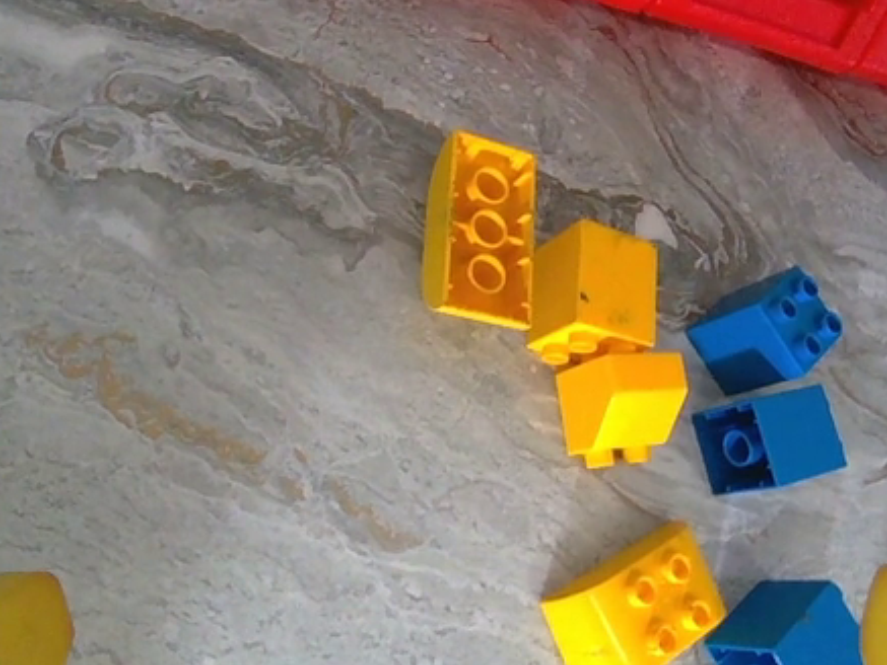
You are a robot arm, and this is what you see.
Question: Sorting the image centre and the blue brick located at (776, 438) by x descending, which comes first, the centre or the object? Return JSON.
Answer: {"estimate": "the object"}

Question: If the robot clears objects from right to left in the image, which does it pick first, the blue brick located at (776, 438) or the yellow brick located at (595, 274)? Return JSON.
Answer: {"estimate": "the blue brick"}

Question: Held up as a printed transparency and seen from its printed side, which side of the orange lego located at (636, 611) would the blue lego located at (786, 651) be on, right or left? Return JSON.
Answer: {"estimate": "right"}

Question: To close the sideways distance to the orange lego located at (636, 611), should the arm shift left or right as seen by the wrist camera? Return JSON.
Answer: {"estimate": "right"}

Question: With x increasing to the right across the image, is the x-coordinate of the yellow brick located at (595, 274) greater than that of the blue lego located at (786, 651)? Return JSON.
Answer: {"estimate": "no"}

